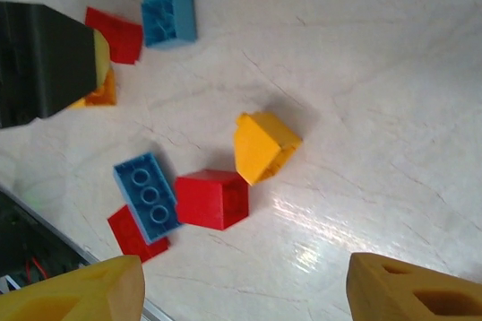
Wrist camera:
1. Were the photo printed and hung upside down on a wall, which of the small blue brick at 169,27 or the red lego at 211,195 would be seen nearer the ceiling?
The red lego.
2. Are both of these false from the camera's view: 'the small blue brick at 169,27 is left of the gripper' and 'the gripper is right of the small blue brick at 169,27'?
No.
